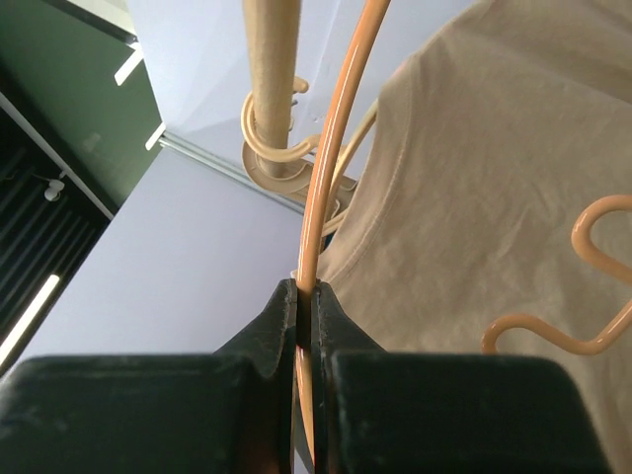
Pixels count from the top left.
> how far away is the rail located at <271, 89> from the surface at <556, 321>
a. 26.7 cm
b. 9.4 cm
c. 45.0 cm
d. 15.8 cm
a. 26.7 cm
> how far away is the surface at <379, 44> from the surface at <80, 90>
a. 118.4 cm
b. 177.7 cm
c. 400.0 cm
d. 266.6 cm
b. 177.7 cm
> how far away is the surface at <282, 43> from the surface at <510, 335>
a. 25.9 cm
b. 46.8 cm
a. 25.9 cm
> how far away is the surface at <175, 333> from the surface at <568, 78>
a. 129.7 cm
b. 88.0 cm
b. 88.0 cm
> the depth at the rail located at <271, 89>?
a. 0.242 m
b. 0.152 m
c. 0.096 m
a. 0.242 m
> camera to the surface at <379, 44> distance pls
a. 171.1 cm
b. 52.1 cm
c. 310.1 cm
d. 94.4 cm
b. 52.1 cm
